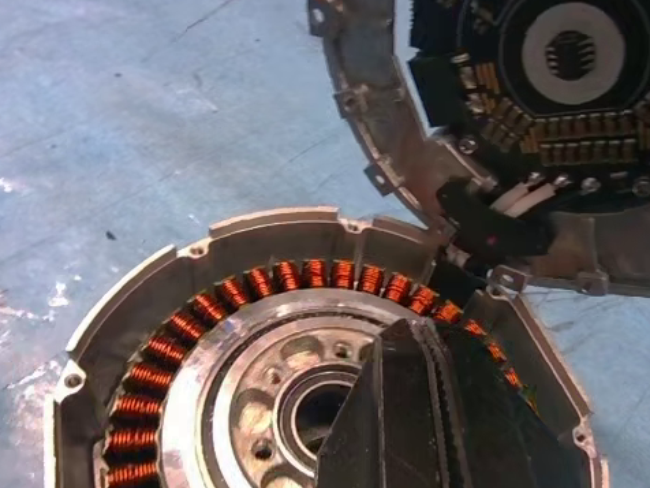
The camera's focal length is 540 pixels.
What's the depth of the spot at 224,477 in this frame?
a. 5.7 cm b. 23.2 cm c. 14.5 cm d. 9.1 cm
d
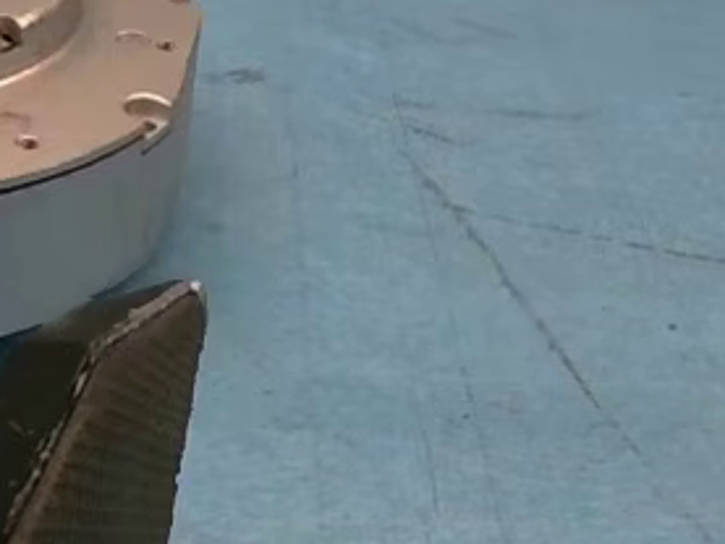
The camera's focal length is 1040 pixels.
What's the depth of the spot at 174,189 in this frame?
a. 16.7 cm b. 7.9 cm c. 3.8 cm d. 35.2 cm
a
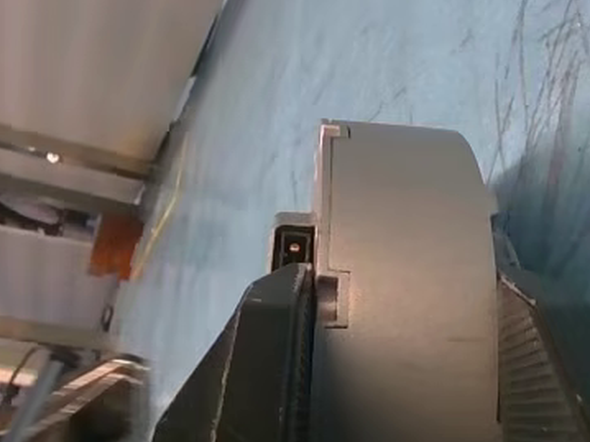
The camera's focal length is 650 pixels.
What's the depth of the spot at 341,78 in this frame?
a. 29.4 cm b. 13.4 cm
a
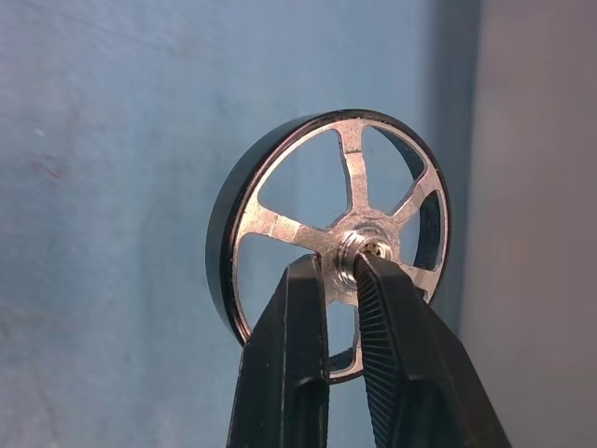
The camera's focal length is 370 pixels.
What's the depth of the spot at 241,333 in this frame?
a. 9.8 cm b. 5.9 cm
a
